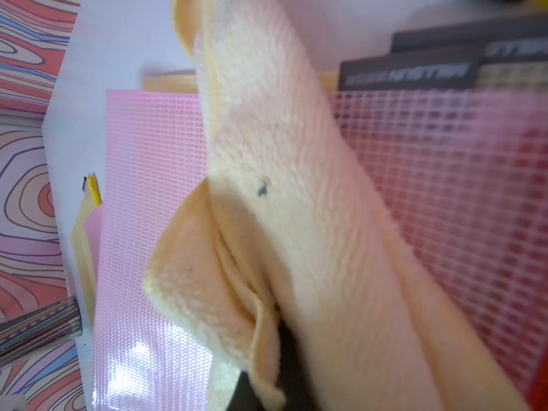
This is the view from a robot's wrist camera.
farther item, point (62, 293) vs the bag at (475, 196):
point (62, 293)
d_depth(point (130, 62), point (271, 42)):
5.1 inches
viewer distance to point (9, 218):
21.4 inches
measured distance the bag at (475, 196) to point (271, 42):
2.8 inches
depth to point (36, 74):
16.3 inches
